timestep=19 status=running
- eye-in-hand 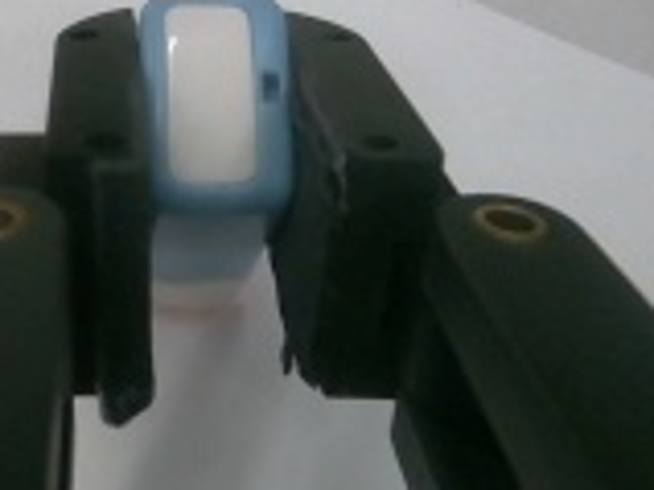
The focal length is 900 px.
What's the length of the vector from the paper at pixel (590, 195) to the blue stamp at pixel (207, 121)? 69 mm.
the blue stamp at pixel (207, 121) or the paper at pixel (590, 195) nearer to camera The blue stamp.
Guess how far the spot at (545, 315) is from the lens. 73 mm.
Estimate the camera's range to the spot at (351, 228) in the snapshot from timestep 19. 88 mm.
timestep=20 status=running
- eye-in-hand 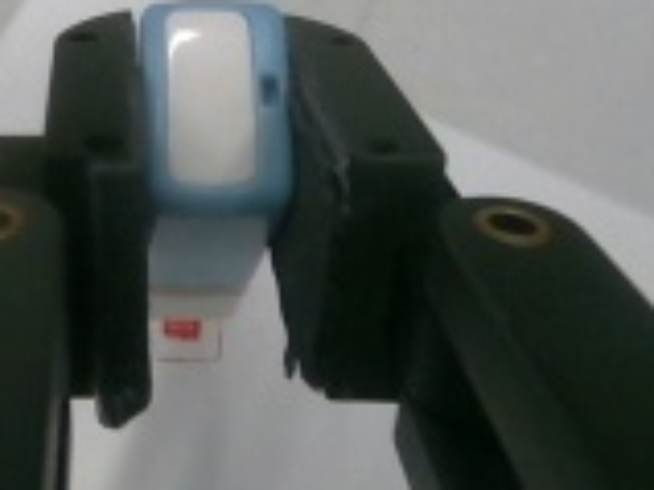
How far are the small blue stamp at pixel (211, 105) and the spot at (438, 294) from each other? 35 mm.
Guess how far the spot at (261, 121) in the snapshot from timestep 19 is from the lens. 101 mm.
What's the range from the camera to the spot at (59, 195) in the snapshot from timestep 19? 84 mm.
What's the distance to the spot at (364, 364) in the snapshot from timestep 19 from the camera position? 96 mm.
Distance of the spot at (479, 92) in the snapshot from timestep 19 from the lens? 146 mm.
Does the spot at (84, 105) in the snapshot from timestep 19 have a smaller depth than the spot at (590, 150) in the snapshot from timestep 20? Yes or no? Yes.
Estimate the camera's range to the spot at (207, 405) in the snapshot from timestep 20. 152 mm.
